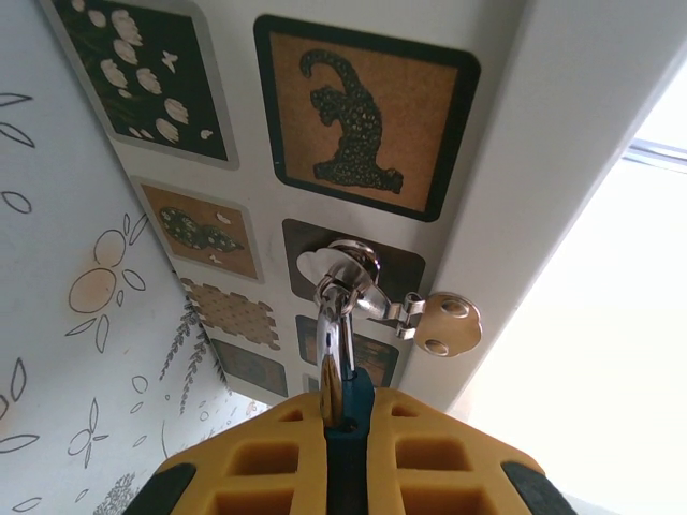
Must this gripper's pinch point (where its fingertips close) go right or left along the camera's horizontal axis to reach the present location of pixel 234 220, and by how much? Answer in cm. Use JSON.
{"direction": "left", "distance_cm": 2.4}

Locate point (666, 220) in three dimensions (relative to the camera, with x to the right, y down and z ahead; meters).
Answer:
(0.507, -0.058, 0.648)

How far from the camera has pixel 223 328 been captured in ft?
0.469

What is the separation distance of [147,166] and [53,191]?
17mm

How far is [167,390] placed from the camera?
14.1 centimetres

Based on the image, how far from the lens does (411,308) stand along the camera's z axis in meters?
0.081

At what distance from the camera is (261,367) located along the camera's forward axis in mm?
158

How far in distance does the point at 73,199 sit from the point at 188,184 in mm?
22

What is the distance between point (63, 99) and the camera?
7.4cm

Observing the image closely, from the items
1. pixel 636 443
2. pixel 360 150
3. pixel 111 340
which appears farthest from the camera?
pixel 636 443

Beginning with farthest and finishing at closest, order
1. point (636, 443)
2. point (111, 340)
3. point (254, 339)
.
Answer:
point (636, 443) > point (254, 339) > point (111, 340)

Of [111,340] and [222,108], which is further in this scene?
[111,340]

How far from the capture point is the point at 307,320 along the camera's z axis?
11.5 cm

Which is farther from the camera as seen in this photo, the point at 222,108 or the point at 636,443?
the point at 636,443

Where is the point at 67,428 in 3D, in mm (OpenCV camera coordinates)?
(-65, 41, 100)

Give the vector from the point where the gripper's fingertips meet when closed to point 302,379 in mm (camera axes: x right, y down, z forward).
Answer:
(-15, 8, 56)

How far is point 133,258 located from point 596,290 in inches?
28.08

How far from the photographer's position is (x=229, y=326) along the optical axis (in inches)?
5.53

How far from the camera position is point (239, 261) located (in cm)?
10.4

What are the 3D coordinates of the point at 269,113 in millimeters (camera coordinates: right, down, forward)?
(-10, -22, 64)

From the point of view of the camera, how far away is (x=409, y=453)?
0.070 metres

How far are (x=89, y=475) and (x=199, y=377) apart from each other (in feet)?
0.167

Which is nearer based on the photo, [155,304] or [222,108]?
[222,108]

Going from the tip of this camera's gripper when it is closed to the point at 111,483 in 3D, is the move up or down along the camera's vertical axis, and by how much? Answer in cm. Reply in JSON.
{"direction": "down", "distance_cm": 3.2}

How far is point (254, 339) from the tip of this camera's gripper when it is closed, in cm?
5.6

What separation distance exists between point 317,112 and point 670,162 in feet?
2.614

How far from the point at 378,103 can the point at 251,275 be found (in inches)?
2.47
